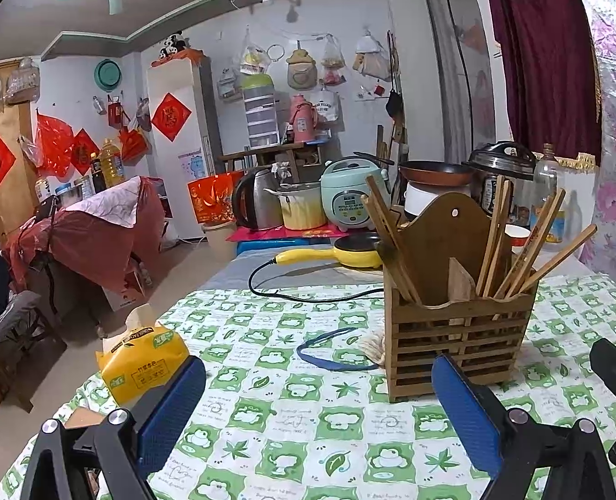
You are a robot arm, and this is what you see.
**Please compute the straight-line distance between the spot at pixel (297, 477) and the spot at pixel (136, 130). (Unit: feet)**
10.1 ft

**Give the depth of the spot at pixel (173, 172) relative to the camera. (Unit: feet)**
7.5 ft

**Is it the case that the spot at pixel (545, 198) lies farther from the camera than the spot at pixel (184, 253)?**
No

